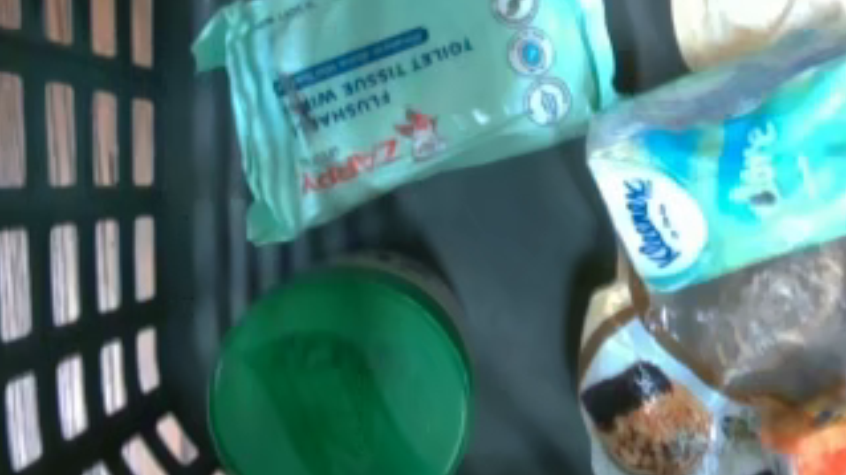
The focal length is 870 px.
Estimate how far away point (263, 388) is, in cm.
20.9
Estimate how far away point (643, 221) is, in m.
0.230
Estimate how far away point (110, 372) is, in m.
0.245
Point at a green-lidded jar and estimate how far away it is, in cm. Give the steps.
Location: (343, 388)
Endpoints: (215, 434), (469, 367)
Size in the image = √((469 − 215)² + (434 − 367)²) = 263 px
Actual size ≈ 6.4 cm
Distance = focal length × actual size / size in the image = 870 × 6.4 / 263 = 21.2 cm
